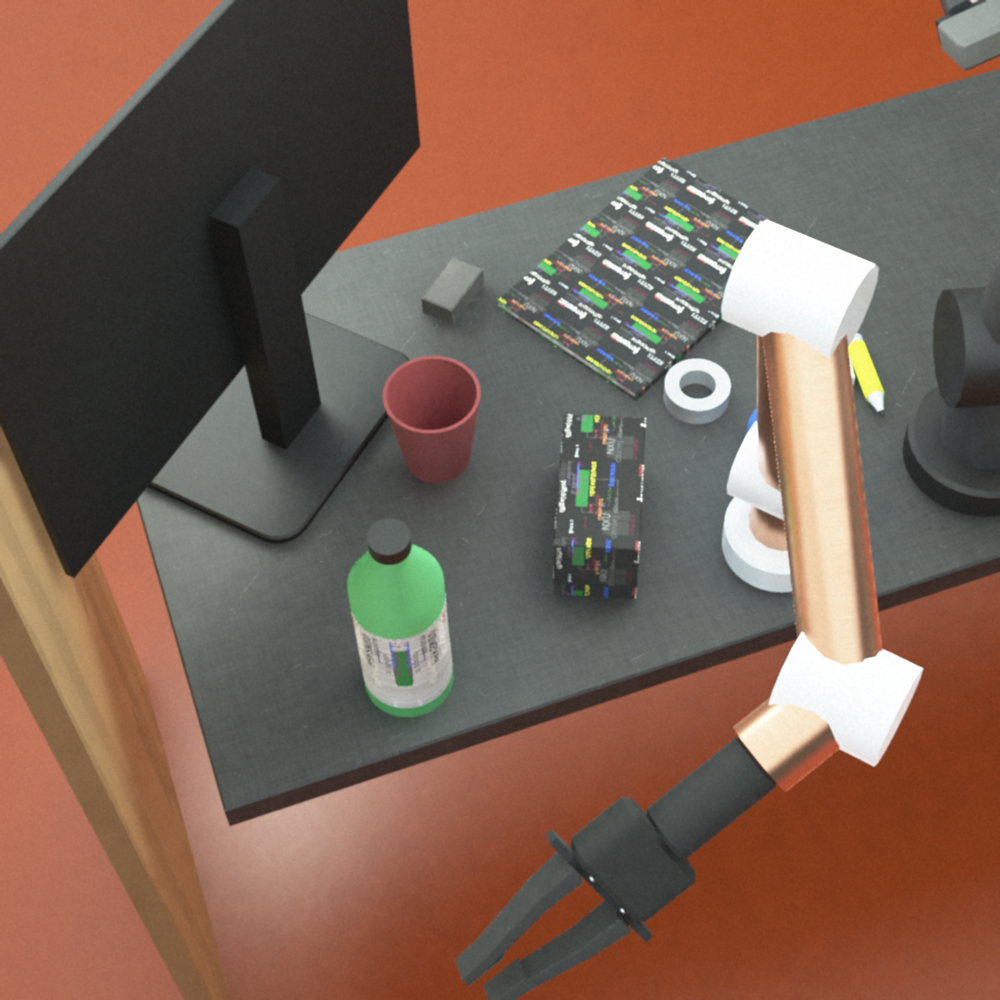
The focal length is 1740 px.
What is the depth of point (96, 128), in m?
2.61
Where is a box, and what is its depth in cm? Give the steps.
Position in the image: (599, 506)
Opposite edges: (593, 596), (604, 416)
Size in pixels = sqrt((604 - 593)^2 + (596 - 416)^2) = 180 px
Real size ≈ 14.5 cm
Depth = focal length * real size / size in pixels = 1740 * 14.5 / 180 = 140.2 cm
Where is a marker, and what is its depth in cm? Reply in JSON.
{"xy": [866, 373], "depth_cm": 149.6}
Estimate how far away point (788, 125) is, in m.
2.57
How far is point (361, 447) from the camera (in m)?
1.47
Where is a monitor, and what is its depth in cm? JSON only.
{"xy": [208, 278], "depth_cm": 129.5}
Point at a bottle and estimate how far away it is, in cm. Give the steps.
Position in the image: (401, 622)
Opposite edges: (354, 626), (446, 609)
Size in pixels = sqrt((446 - 354)^2 + (626 - 609)^2) = 94 px
Real size ≈ 6.7 cm
Depth = focal length * real size / size in pixels = 1740 * 6.7 / 94 = 124.0 cm
